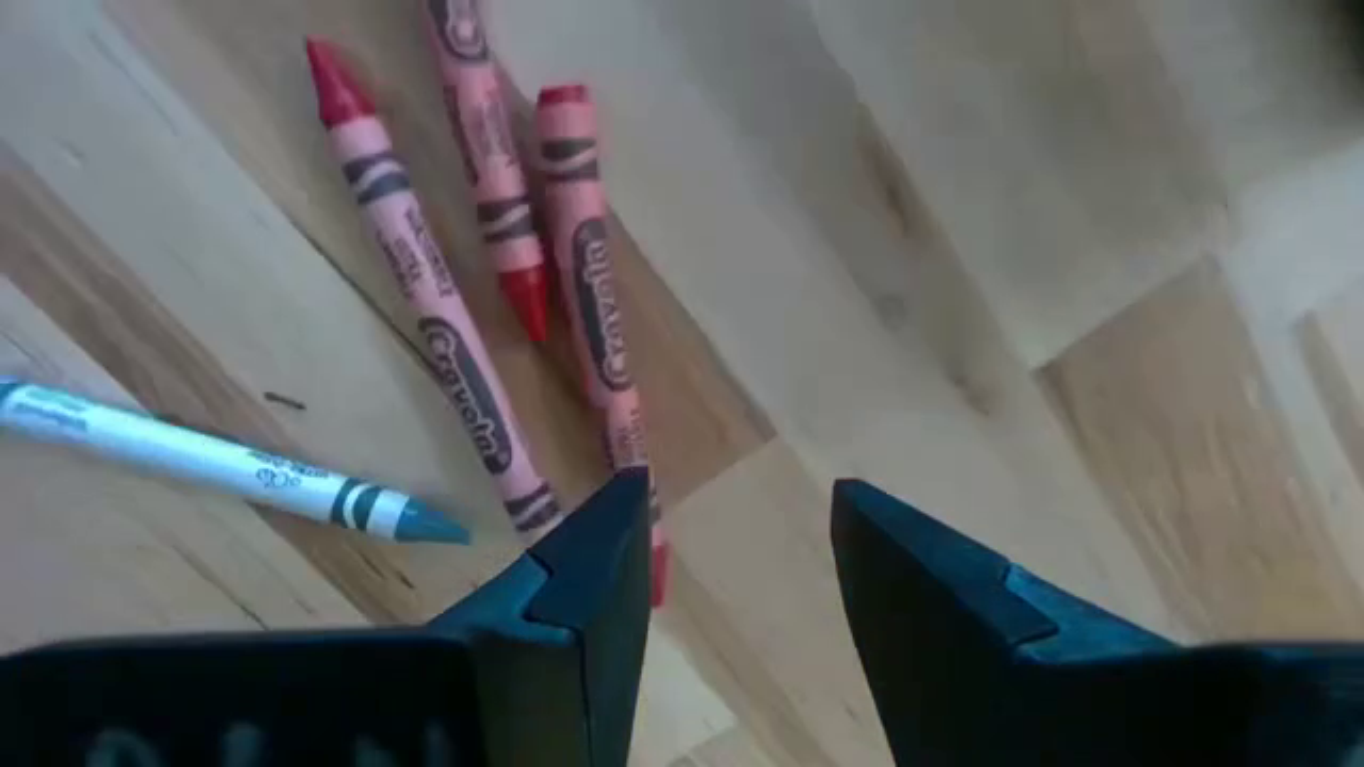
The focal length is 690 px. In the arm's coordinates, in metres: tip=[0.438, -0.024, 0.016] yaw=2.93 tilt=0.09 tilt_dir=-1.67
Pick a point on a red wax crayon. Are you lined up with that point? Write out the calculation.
Red wax crayon: at (565, 116)
Going straight down, the gripper lands at: (753, 452)
Error right in the picture ≈ -0.032 m
Error up in the picture ≈ 0.059 m
Picture right, in the arm's axes = (cos(yaw), sin(yaw)) = (cos(2.93), sin(2.93)) = (-0.978, 0.210)
Picture up, in the arm's axes = (-sin(yaw), cos(yaw)) = (-0.210, -0.978)
Move = error right · picture right + error up · picture up = -0.032 · (-0.978, 0.210) + 0.059 · (-0.210, -0.978) = (0.019, -0.064) m
Goal = tip + move = (0.438, -0.024) + (0.019, -0.064) = (0.457, -0.088) m
Length of the move = √(0.019² + (-0.064)²) = 0.067 m
Lined up (within 0.02 m)? 0.067 ≥ 0.02, so no
